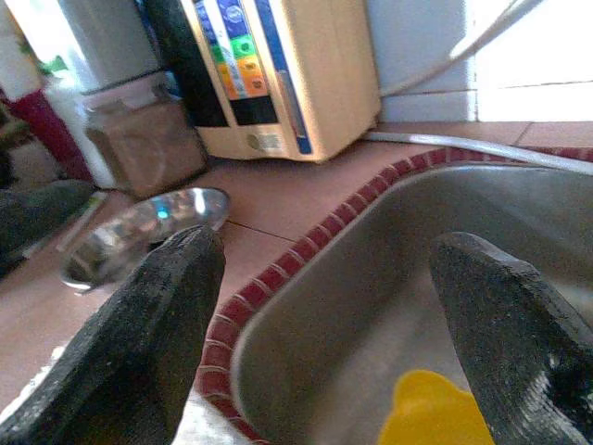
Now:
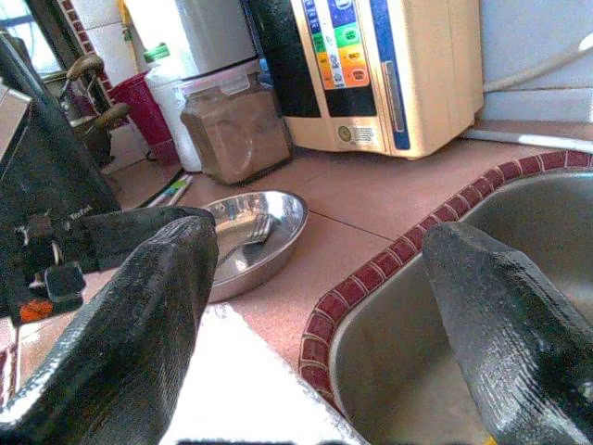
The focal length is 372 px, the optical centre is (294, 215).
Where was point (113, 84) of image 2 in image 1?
[11, 100]
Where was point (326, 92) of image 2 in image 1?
[231, 102]
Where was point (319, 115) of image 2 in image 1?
[227, 124]
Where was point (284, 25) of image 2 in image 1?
[183, 37]
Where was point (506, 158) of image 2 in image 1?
[399, 157]
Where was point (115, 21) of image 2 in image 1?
[8, 32]
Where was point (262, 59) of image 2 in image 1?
[168, 72]
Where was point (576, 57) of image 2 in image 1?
[451, 64]
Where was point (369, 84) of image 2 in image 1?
[268, 93]
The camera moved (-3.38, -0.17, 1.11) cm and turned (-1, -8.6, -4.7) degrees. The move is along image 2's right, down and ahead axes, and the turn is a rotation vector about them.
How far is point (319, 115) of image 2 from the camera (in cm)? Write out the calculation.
Same point in image 1: (227, 124)
Lens distortion: small
Without the rotation = (227, 124) rotated by (1, 8.6, 4.7) degrees = (291, 116)
Shift in x = 291 - 319 = -28 px
Pixels from centre = 291 - 294 = -3 px
Depth = (focal length * move right - pixels from centre * move ahead) / shift = (372 * (-3.38) - (-3) * 1.11) / (-28) = (-1257.36 - (-3.33)) / (-28) = -1254.03 / (-28) = 44.8 cm
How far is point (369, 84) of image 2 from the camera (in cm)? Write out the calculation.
Same point in image 1: (268, 93)
Lens distortion: small
Without the rotation = (268, 93) rotated by (1, 8.6, 4.7) degrees = (334, 86)
Shift in x = 334 - 369 = -35 px
Pixels from centre = 334 - 294 = 40 px
Depth = (focal length * move right - pixels from centre * move ahead) / shift = (372 * (-3.38) - 40 * 1.11) / (-35) = (-1257.36 - 44.4) / (-35) = -1301.76 / (-35) = 37.2 cm
